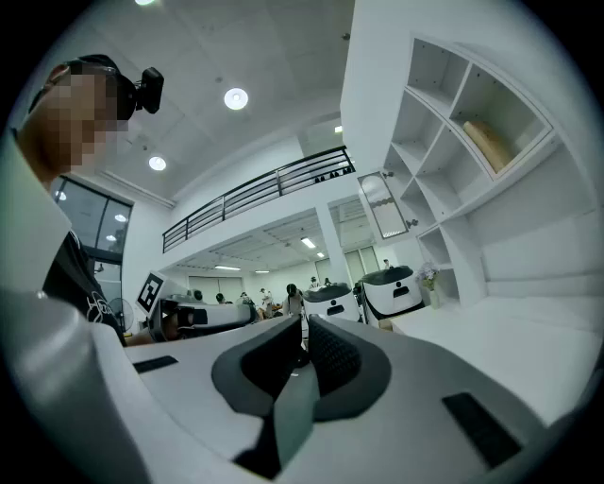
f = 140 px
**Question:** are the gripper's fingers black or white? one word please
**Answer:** black

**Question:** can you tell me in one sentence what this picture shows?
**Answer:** it's a fisheye view past a gripper with black fingers into a bright white room, with a person in headgear on the left, white shelves on the right, and an upper level with a railing in the back.

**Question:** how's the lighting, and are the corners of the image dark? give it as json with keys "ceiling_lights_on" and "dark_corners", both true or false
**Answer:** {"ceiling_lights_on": true, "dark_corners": true}

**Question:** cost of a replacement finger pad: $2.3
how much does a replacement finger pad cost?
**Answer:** a replacement finger pad costs $2.3.

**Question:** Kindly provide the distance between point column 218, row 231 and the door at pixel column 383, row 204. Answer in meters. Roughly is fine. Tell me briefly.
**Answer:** About 3.4 m apart.

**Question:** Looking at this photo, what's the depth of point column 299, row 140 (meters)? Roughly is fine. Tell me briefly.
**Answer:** I'd estimate 3.7 m.

